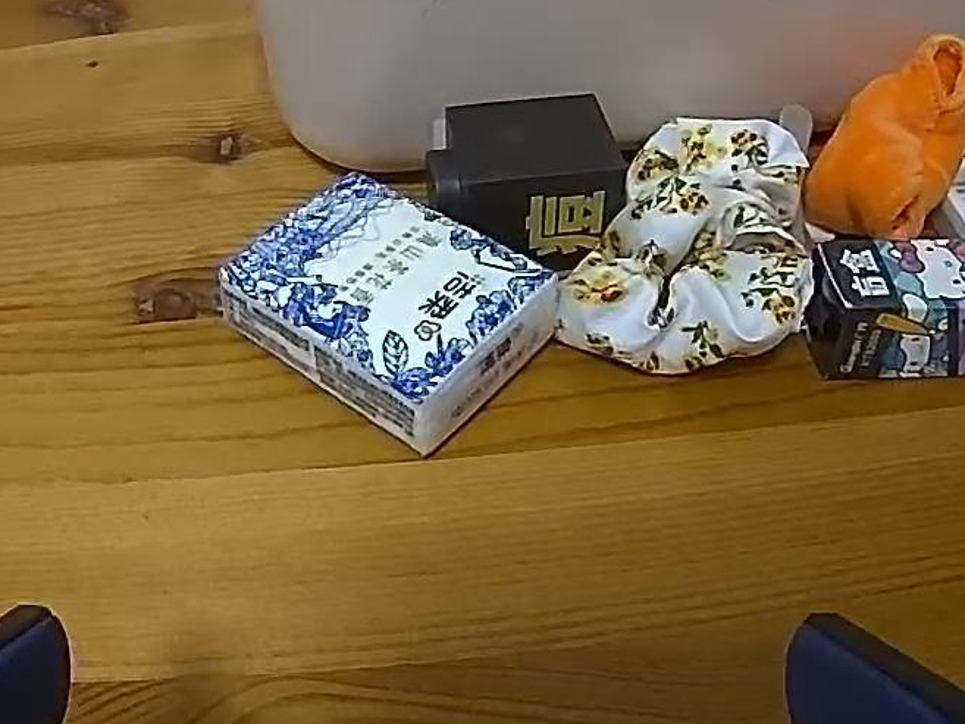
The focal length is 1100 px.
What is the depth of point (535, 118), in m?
0.267
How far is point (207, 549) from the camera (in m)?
0.221
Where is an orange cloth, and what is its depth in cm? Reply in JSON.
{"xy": [895, 134], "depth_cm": 26.1}
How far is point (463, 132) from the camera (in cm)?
26.4
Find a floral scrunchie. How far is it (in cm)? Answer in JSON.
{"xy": [696, 259], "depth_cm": 24.9}
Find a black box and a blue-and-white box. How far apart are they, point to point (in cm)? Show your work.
Black box: at (528, 178), depth ≈ 25.2 cm
Blue-and-white box: at (388, 332), depth ≈ 23.1 cm
Gap in the image plane ≈ 4.8 cm
Depth gap = 25.2 − 23.1 = 2.1 cm
Straight-line distance = √(gap in the image plane² + depth gap²) = √(4.8² + 2.1²) = 5.2 cm
